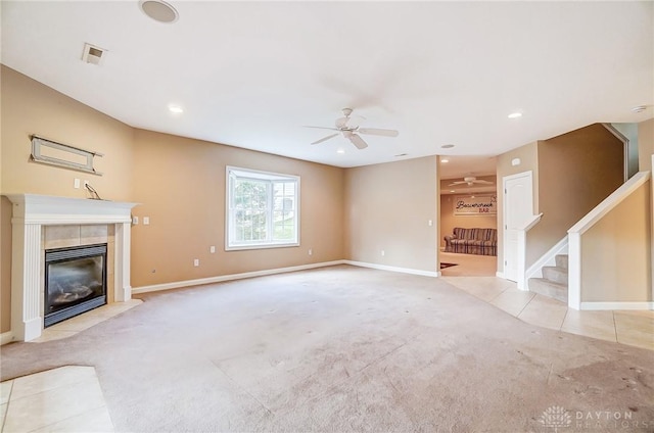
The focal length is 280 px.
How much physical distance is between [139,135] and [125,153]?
0.42m

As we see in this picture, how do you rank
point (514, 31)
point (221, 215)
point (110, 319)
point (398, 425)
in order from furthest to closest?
point (221, 215), point (110, 319), point (514, 31), point (398, 425)

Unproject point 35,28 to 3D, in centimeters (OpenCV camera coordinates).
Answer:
(-222, -143, 213)

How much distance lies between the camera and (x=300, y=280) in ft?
17.8

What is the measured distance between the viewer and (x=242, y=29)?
2.08m

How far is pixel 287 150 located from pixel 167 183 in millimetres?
2272

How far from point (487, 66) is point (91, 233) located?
4936 mm

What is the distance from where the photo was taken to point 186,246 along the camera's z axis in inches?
192

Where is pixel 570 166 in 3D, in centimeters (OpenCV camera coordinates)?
(433, -88, 496)

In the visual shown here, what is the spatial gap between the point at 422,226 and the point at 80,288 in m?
5.84

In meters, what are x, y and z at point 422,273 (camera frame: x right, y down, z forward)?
(2.07, 1.23, 6.05)

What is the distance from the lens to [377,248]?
6906 mm

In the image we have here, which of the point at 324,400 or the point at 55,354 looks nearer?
the point at 324,400

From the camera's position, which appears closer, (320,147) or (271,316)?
(271,316)

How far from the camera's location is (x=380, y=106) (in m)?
3.44

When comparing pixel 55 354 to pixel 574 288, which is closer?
pixel 55 354

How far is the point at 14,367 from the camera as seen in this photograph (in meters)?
2.23

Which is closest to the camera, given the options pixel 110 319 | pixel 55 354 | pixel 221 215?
pixel 55 354

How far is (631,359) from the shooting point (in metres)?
2.35

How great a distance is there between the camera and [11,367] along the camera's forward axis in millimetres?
2229

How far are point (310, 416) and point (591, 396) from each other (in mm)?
1876

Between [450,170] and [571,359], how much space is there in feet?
20.5

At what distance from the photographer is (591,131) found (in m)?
5.13
